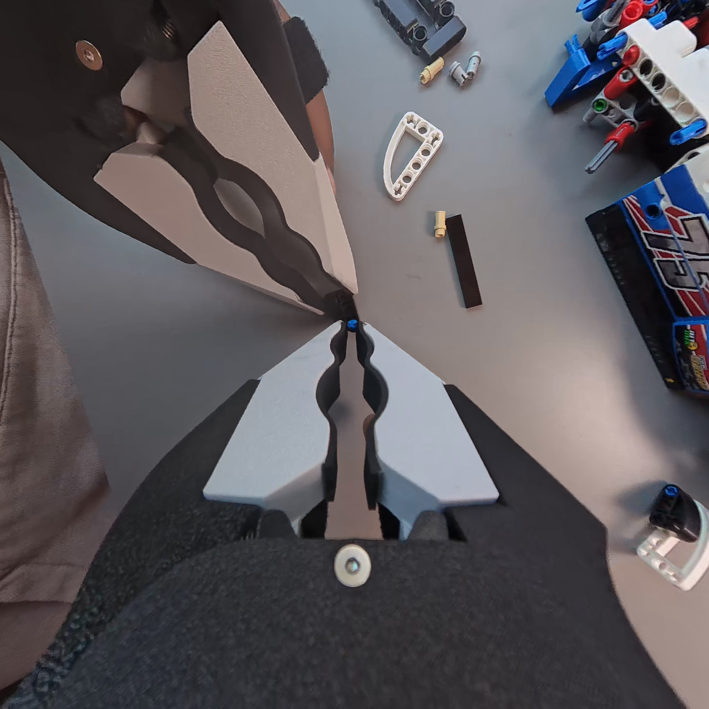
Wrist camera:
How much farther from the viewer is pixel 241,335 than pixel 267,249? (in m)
around 0.035 m

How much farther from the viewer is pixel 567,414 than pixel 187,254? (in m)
around 0.035 m

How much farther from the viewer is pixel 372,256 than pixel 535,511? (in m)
around 0.103 m

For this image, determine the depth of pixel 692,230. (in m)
around 0.122 m

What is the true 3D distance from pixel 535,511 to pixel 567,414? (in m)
around 0.124 m

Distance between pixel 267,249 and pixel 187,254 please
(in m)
around 0.032 m

